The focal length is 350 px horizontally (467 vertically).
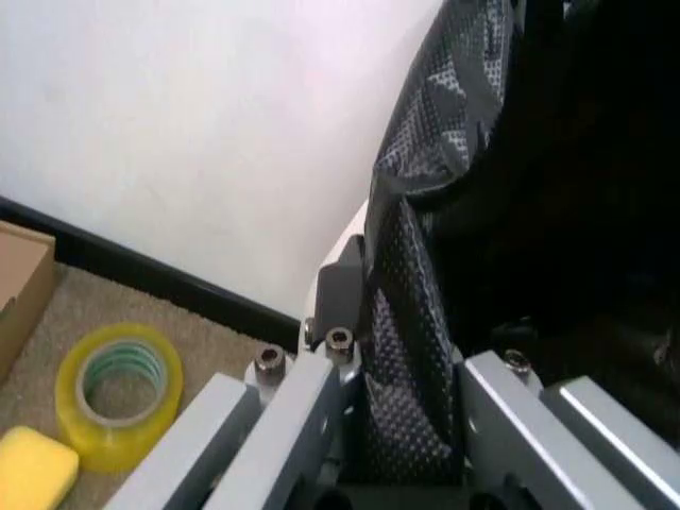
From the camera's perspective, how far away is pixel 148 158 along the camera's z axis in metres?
0.406

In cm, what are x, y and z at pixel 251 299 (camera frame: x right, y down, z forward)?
(-12.4, 4.4, 50.4)

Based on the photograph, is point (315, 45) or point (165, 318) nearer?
point (315, 45)

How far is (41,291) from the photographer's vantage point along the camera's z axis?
41.3 centimetres

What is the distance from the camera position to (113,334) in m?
0.404

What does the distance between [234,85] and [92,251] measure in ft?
0.891

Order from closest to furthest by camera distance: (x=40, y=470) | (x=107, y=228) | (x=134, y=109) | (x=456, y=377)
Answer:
(x=456, y=377) → (x=40, y=470) → (x=134, y=109) → (x=107, y=228)

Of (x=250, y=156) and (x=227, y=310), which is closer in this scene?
(x=250, y=156)

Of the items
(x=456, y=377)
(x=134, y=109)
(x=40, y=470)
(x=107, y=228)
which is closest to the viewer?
(x=456, y=377)

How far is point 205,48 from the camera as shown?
351 mm

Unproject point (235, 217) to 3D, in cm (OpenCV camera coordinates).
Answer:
(-12.9, -4.0, 44.2)

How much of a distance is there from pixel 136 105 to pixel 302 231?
0.215m

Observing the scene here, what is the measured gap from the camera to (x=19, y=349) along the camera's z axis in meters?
0.387

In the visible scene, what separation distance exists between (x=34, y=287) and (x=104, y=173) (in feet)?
0.409

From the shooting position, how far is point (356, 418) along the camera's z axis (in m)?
0.091

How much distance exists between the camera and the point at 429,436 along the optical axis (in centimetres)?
8.4

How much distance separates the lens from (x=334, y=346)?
0.093 meters

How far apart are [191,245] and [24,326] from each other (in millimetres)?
190

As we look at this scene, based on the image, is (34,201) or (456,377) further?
(34,201)

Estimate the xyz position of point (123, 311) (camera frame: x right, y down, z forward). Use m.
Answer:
(-0.287, 0.053, 0.464)

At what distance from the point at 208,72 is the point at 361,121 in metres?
0.168

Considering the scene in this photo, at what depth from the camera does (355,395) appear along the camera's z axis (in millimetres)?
92

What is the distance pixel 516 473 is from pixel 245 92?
14.60 inches
